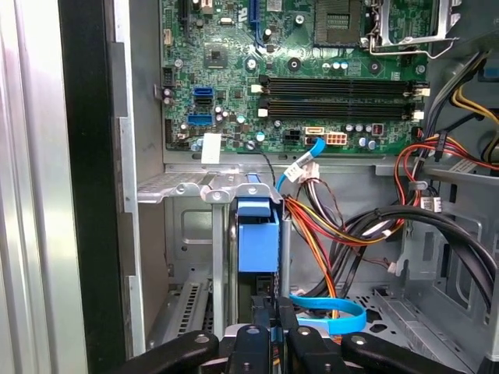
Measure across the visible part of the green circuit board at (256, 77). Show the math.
Physical size ~ 24.6 cm
Endpoints: (163, 77), (425, 77)
Size in the image = 425 - 163 = 262 px
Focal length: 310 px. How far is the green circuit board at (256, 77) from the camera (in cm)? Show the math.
Depth = focal length * physical size / size in the image = 310 * 24.6 / 262 = 29.1 cm
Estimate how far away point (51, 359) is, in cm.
34.6
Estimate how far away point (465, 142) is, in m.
0.313
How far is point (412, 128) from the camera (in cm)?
29.7
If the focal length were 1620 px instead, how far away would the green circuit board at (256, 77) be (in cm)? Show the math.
Depth = focal length * physical size / size in the image = 1620 * 24.6 / 262 = 152.1 cm
